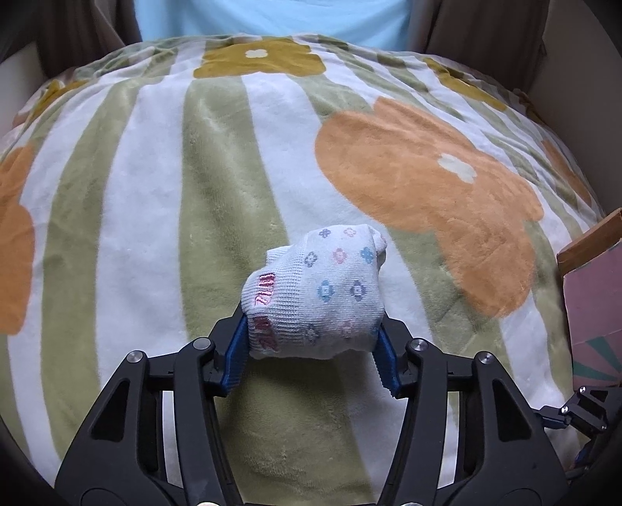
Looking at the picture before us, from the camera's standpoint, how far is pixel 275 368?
0.339 feet

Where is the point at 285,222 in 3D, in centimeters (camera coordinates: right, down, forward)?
(-1.7, -1.0, 15.4)

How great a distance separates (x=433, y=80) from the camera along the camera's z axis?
0.438 metres

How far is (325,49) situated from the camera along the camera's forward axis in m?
0.427

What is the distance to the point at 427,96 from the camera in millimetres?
394

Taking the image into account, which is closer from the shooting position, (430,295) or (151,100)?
(430,295)

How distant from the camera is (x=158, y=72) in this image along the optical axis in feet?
1.040

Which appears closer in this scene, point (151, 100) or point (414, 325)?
point (414, 325)

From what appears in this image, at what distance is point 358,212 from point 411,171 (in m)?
0.075

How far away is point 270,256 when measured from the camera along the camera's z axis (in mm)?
115

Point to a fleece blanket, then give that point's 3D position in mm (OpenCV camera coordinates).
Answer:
(217,187), at (-67, -36, 158)

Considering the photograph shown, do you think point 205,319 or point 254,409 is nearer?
point 254,409

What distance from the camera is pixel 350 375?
0.110m

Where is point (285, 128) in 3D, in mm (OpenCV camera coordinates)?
(-25, -103, 209)

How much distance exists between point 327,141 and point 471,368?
7.96 inches

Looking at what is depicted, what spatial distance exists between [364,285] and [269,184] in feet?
0.361

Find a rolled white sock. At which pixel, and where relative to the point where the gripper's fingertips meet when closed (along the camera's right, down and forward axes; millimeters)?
(316, 291), offset (2, -14, -38)

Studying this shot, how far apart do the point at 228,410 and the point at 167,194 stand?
0.475ft

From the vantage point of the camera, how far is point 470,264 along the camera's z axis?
15.5cm
